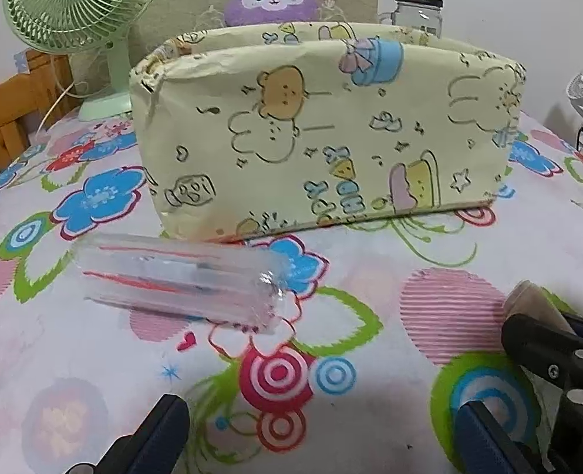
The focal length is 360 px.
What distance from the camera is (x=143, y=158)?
15.1cm

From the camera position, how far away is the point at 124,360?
13.6 centimetres

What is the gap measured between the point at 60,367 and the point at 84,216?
13.0 centimetres

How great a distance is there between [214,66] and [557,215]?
0.24m

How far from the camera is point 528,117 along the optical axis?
1.322ft

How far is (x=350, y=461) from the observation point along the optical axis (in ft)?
0.33

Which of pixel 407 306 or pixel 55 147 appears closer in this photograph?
pixel 407 306

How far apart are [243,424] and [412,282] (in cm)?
9.8

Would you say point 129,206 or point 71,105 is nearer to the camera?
point 129,206

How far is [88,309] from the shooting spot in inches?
6.29

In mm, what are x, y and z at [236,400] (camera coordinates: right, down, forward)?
(-21, 58, 120)

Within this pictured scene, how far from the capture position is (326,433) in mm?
108

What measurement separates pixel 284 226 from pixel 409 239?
2.62 inches

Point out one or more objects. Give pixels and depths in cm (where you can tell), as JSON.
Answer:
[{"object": "clear plastic packet", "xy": [181, 281]}, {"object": "yellow cartoon-print fabric box", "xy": [328, 131], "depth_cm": 15.8}]

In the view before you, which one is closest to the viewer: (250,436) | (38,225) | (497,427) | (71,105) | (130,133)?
(497,427)

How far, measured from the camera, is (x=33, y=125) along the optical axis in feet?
1.88

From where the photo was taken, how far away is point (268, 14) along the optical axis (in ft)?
1.49

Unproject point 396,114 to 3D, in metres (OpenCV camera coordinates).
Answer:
(0.047, -0.058, 0.157)
